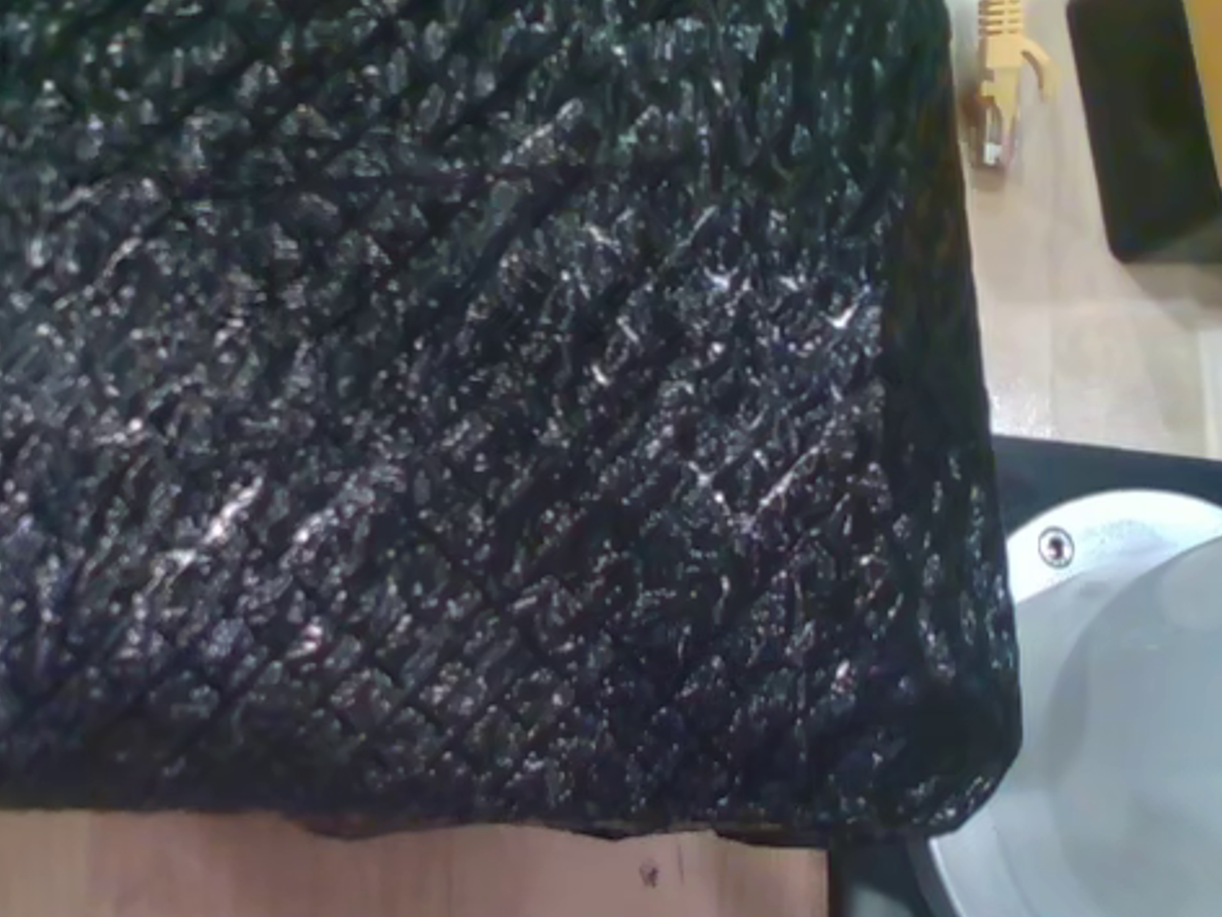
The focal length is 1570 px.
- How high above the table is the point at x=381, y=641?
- 3.9 inches
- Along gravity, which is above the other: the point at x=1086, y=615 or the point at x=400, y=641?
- The point at x=400, y=641
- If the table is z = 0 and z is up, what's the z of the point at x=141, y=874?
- 0.0 inches
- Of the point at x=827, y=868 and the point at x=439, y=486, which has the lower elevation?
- The point at x=827, y=868
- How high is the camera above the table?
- 11.8 inches
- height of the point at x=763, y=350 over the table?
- 3.8 inches
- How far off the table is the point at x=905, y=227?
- 3.6 inches
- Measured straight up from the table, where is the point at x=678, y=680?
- 3.8 inches
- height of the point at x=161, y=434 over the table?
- 3.9 inches
